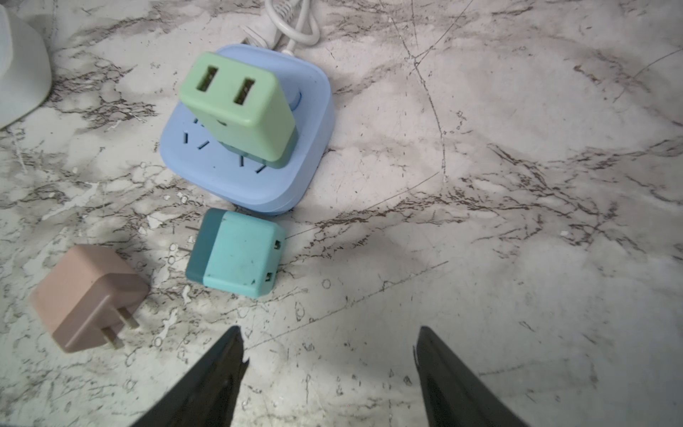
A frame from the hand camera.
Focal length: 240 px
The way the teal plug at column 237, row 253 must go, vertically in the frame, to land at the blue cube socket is up.
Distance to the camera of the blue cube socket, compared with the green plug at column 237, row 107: farther.
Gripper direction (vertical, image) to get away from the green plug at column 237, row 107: down.
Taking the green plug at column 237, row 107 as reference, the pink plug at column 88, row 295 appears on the left side in the photo.
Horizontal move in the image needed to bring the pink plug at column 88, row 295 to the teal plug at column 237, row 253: right.
